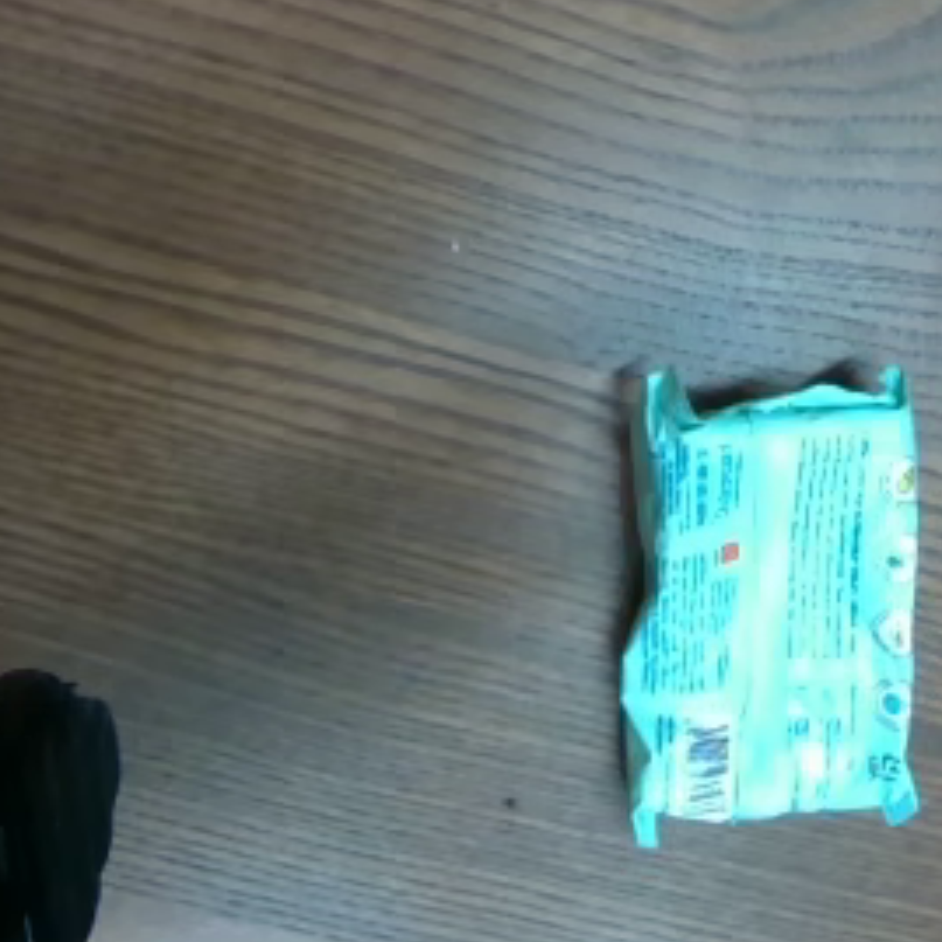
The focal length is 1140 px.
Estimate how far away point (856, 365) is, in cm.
31.1
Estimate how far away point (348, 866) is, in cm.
29.7
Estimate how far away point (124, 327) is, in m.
0.286
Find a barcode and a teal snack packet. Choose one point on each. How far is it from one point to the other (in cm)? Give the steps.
Barcode: at (709, 789), depth ≈ 29.2 cm
Teal snack packet: at (772, 646), depth ≈ 28.7 cm
Difference in the image plane ≈ 4.1 cm
Depth difference = 29.2 - 28.7 = 0.5 cm
Straight-line distance = √(difference in the image plane² + depth difference²) = √(4.1² + 0.5²) = 4.1 cm
